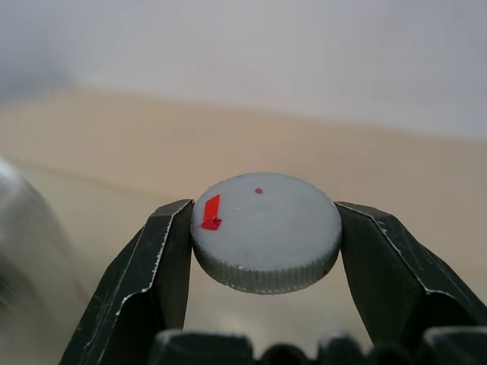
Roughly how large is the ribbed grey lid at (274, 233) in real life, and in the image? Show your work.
True size ~ 4.4 cm
Edge pixels: (192, 233), (340, 233)
Size in pixels = 340 - 192 = 148 px
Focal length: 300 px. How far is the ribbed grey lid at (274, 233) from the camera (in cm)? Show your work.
Depth = focal length * true size / size in pixels = 300 * 4.4 / 148 = 8.9 cm
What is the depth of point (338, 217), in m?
0.09
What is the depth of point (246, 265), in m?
0.08
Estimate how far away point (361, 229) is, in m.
0.08
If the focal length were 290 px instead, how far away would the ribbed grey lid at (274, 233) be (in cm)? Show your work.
Depth = focal length * true size / size in pixels = 290 * 4.4 / 148 = 8.6 cm
